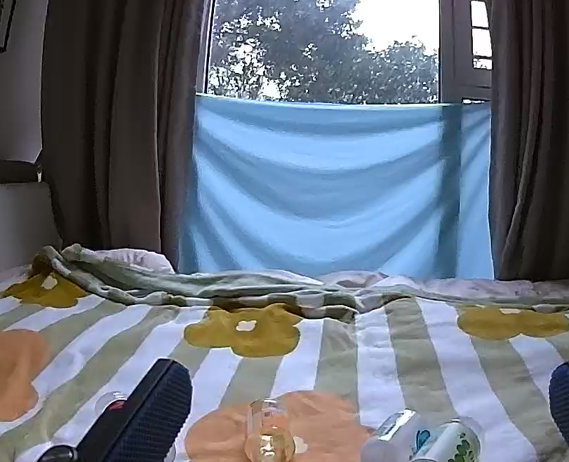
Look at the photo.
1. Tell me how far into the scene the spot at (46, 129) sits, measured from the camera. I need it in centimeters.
Somewhere near 135.7 cm.
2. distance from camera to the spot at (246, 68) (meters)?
The spot at (246, 68) sits about 1.469 m away.
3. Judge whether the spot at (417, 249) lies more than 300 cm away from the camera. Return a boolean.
False
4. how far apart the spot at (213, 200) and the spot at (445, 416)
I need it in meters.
About 1.136 m, straight-line.
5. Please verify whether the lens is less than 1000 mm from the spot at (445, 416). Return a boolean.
True
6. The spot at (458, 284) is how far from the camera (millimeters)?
1140 mm from the camera.
